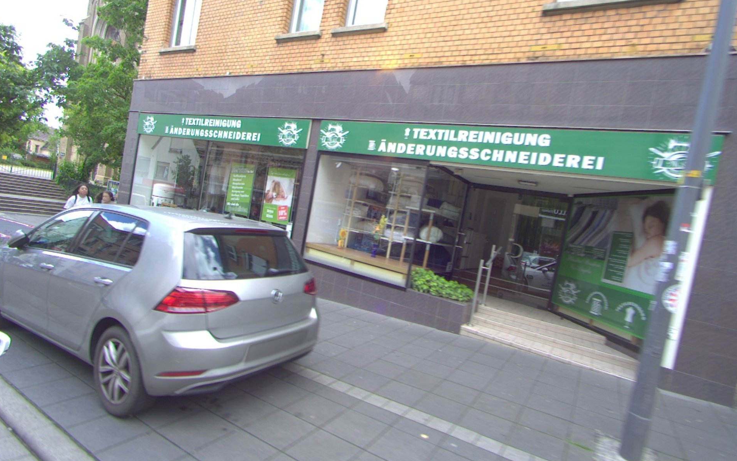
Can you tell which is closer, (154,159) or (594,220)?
(594,220)

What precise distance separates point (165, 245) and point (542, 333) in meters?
5.34

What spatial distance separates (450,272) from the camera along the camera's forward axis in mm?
8128

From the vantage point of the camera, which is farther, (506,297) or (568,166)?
(506,297)

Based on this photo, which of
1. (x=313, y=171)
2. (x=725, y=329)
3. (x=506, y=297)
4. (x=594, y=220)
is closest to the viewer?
(x=725, y=329)

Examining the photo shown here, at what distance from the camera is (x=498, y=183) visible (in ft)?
24.2

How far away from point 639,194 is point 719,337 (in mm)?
2105

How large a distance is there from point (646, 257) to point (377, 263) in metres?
3.96

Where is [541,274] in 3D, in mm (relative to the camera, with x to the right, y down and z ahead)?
(4966, 1219, 10932)

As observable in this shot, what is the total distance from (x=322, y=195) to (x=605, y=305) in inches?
207

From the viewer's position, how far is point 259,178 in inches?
385

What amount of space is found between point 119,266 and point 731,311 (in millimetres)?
6100

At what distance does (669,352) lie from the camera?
2810mm

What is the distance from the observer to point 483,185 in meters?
7.95

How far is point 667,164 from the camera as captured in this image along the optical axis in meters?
4.60

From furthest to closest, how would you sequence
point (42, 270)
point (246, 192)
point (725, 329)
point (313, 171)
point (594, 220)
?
1. point (246, 192)
2. point (313, 171)
3. point (594, 220)
4. point (725, 329)
5. point (42, 270)

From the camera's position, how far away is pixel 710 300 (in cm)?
434

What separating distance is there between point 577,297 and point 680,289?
13.3 ft

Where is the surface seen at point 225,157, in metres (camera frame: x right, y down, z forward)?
(-5.01, -2.44, 13.44)

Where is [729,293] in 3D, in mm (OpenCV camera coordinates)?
(4036, 679, 4249)

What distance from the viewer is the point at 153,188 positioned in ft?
37.5

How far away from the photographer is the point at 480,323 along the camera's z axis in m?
6.01

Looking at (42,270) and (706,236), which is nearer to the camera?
(42,270)
